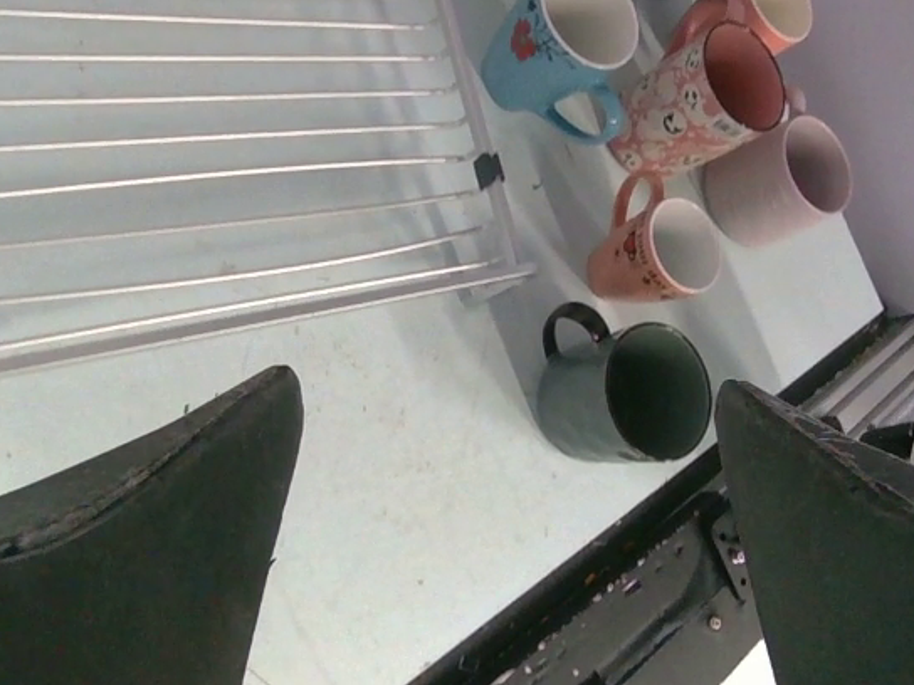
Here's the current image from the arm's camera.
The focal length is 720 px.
1. Toward the dish rack at 175,133: must the blue mug at 595,27 shift left or right in the frame?
left
2. With the dark grey mug at 649,425 as the goal, is the required motion of the dish rack at 175,133 to the left or to the right in the image?
right
3. To place the blue mug at 595,27 at the dish rack at 175,133, would a person move it down or up in the picture?
down
4. Considering only the image's vertical axis, to reach the dark grey mug at 649,425, which way does the blue mug at 595,27 need to move?
down
